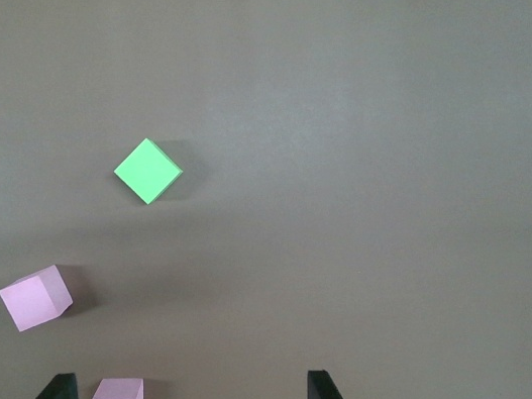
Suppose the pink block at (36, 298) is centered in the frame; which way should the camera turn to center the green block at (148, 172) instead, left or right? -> right
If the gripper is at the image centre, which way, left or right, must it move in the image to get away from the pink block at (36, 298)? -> right
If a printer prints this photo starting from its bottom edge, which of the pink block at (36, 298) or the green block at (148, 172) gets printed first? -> the pink block
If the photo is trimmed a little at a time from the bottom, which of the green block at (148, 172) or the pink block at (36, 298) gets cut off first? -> the pink block
